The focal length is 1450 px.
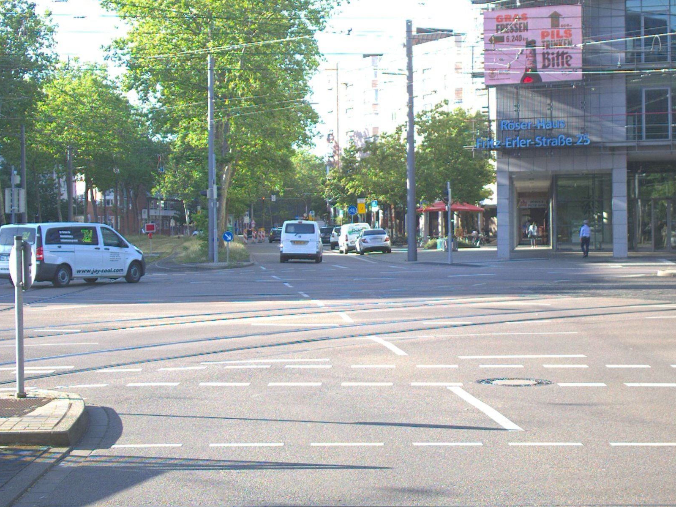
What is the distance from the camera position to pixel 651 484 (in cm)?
872

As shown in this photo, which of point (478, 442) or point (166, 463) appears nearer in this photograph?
point (166, 463)

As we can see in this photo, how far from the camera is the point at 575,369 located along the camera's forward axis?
51.9ft

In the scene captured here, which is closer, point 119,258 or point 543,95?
point 119,258

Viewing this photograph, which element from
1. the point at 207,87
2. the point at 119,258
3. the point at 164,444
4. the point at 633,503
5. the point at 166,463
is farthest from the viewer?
the point at 207,87

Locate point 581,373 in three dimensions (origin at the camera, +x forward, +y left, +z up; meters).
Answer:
(15.41, -2.59, -1.27)

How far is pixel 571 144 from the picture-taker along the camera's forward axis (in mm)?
62244

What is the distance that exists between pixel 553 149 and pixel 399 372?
163ft

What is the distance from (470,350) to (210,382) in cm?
465

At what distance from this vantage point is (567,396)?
13413 mm

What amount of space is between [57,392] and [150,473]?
4897 millimetres

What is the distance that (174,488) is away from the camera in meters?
8.67

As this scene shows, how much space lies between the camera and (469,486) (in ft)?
28.4

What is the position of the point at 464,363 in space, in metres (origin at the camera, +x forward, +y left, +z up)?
(16.54, -1.44, -1.25)

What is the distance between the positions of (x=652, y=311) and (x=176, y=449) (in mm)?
17129

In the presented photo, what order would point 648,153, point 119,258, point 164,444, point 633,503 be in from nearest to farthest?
point 633,503 < point 164,444 < point 119,258 < point 648,153

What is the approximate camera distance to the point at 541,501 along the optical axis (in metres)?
8.21

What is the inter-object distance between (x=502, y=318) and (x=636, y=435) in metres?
13.5

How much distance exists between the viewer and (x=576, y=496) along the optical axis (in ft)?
27.8

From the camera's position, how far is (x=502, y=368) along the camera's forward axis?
15919mm

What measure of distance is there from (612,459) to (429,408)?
2.88 m

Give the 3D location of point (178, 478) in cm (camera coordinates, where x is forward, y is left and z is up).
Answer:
(899, 99, -139)
